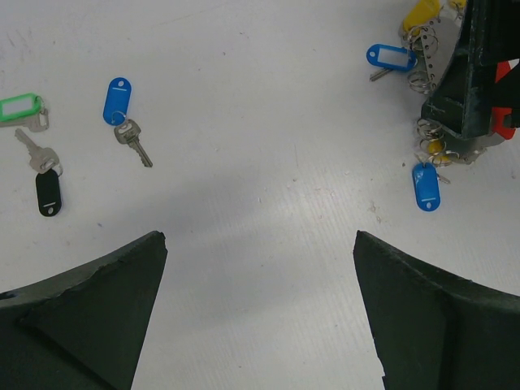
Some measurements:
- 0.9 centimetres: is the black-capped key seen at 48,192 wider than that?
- yes
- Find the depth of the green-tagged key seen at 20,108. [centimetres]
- 30.7 centimetres
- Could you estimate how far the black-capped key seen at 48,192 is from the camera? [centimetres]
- 30.1 centimetres
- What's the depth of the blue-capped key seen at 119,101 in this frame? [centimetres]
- 31.2 centimetres
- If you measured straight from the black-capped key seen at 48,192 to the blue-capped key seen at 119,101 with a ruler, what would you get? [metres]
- 0.110 metres
